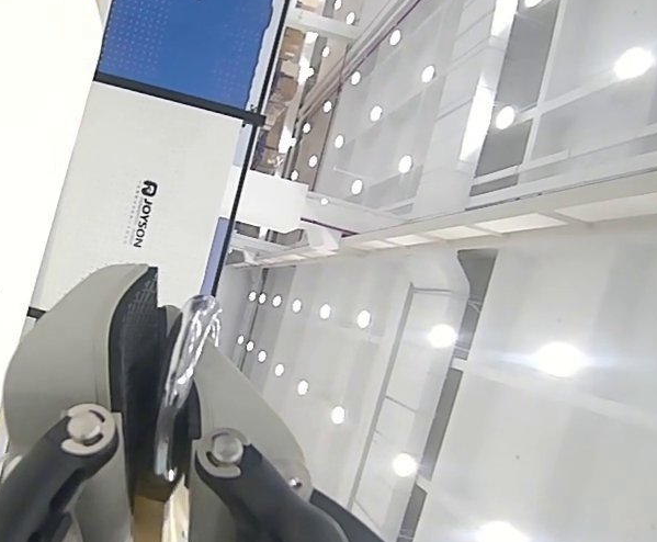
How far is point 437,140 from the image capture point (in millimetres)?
6702

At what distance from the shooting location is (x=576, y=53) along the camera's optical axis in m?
5.601

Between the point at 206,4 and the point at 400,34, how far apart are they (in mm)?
4716

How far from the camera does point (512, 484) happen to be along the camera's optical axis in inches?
228.90

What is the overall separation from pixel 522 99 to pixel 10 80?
6.361 metres

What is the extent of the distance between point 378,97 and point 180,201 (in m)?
5.053

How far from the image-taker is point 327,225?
7427mm

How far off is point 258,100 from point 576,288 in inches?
155.01

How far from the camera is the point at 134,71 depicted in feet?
9.923

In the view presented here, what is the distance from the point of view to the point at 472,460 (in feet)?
20.363

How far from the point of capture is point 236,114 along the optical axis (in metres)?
3.179

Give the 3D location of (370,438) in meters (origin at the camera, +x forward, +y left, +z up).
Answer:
(7.151, -0.556, -2.192)

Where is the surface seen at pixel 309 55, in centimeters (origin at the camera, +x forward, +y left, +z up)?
(824.5, 29.0, 317.2)

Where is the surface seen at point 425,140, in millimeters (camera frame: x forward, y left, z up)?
(6951, -1092, 1527)

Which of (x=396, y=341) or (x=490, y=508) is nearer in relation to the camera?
(x=490, y=508)

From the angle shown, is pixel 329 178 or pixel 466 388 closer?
pixel 466 388

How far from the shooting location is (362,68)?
7.879 m

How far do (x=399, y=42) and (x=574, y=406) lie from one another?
4.716 metres

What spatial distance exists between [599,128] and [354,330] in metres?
3.542

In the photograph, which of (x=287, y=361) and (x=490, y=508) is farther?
(x=287, y=361)

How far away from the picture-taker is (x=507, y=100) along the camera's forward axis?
20.633ft

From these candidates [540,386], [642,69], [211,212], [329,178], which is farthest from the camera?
[329,178]

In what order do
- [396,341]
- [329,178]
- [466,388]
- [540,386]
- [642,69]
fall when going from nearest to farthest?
[642,69]
[540,386]
[466,388]
[396,341]
[329,178]
